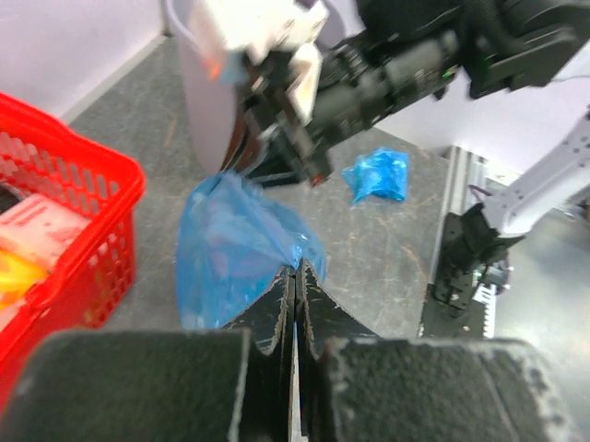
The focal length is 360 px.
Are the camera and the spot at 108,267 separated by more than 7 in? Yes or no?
Yes
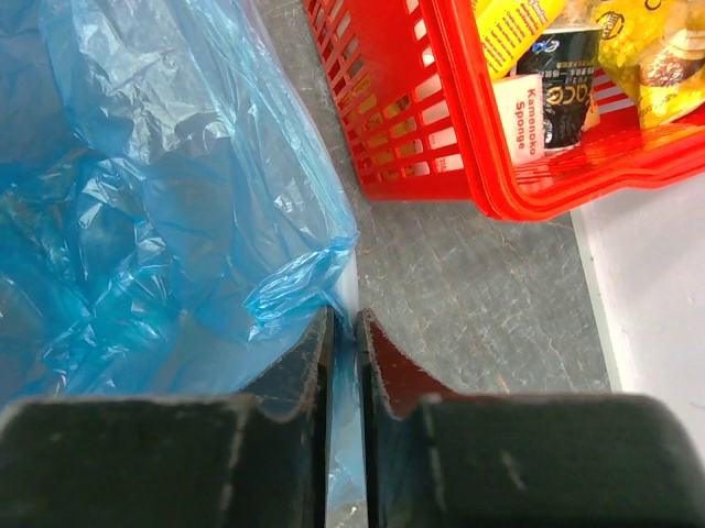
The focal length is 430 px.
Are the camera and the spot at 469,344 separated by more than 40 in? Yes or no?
No
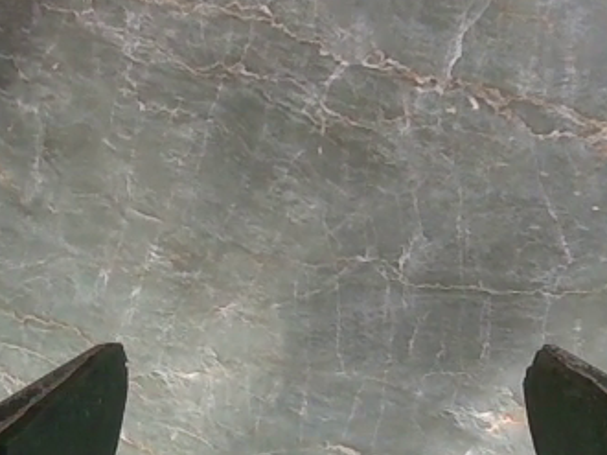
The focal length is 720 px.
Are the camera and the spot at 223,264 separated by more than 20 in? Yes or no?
No
